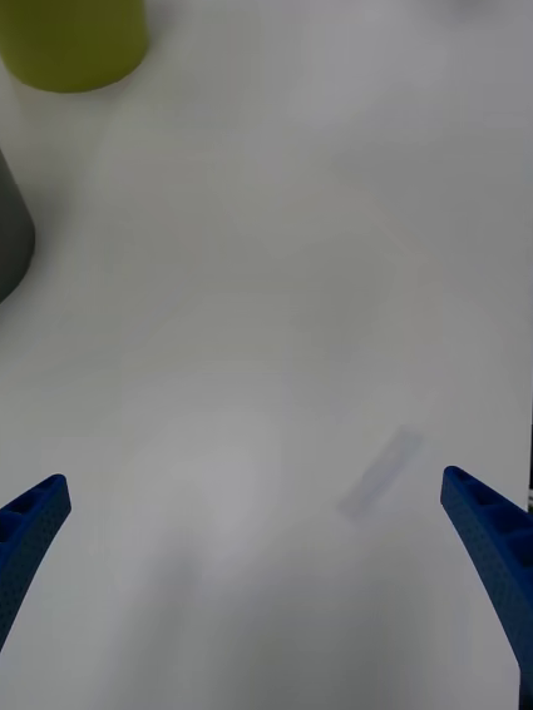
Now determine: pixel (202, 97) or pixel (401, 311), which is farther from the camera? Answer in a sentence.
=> Comparing how far pixel (202, 97) and pixel (401, 311) are from the camera, the farther is pixel (202, 97).
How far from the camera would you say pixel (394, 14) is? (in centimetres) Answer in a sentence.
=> Relative to the camera, pixel (394, 14) sits at a depth of 55.2 centimeters.
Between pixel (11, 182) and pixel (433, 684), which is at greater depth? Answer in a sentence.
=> Looking at pixel (11, 182) and pixel (433, 684), the one further back is pixel (11, 182).
